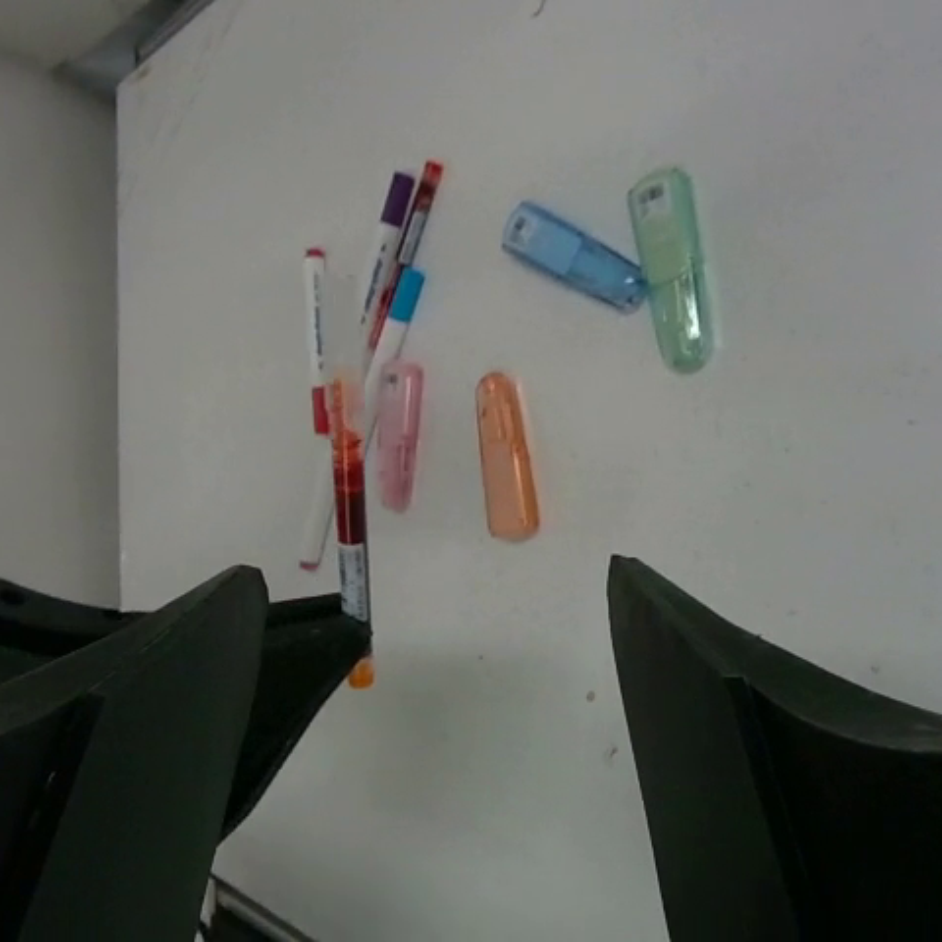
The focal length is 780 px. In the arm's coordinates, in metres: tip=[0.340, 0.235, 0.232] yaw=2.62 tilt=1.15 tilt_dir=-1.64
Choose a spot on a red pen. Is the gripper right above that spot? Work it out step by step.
Red pen: pixel (430, 177)
Spot straight below the gripper: (821, 557)
Offset right in the image ≈ -0.193 m
Offset up in the image ≈ 0.211 m
Image right, in the arm's axes = (cos(yaw), sin(yaw)) = (cos(2.62), sin(2.62)) = (-0.867, 0.498)
Image up, in the arm's axes = (-sin(yaw), cos(yaw)) = (-0.498, -0.867)
Move = offset right · image right + offset up · image up = -0.193 · (-0.867, 0.498) + 0.211 · (-0.498, -0.867) = (0.062, -0.279) m
New position = tip + move = (0.340, 0.235) + (0.062, -0.279) = (0.402, -0.044) m
Distance to move = √(0.062² + (-0.279)²) = 0.286 m
Lined up (within 0.02 m)? 0.286 ≥ 0.02, so no
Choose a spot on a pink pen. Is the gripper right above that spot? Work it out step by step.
Pink pen: pixel (401, 393)
Spot straight below the gripper: (821, 557)
Offset right in the image ≈ -0.221 m
Offset up in the image ≈ 0.093 m
Image right, in the arm's axes = (cos(yaw), sin(yaw)) = (cos(2.62), sin(2.62)) = (-0.867, 0.498)
Image up, in the arm's axes = (-sin(yaw), cos(yaw)) = (-0.498, -0.867)
Move = offset right · image right + offset up · image up = -0.221 · (-0.867, 0.498) + 0.093 · (-0.498, -0.867) = (0.145, -0.191) m
New position = tip + move = (0.340, 0.235) + (0.145, -0.191) = (0.485, 0.044) m
Distance to move = √(0.145² + (-0.191)²) = 0.240 m
Lined up (within 0.02 m)? 0.240 ≥ 0.02, so no
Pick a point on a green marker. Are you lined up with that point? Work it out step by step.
Green marker: pixel (662, 197)
Spot straight below the gripper: (821, 557)
Offset right in the image ≈ -0.049 m
Offset up in the image ≈ 0.152 m
Image right, in the arm's axes = (cos(yaw), sin(yaw)) = (cos(2.62), sin(2.62)) = (-0.867, 0.498)
Image up, in the arm's axes = (-sin(yaw), cos(yaw)) = (-0.498, -0.867)
Move = offset right · image right + offset up · image up = -0.049 · (-0.867, 0.498) + 0.152 · (-0.498, -0.867) = (-0.033, -0.156) m
New position = tip + move = (0.340, 0.235) + (-0.033, -0.156) = (0.307, 0.079) m
Distance to move = √((-0.033)² + (-0.156)²) = 0.159 m
Lined up (within 0.02 m)? 0.159 ≥ 0.02, so no
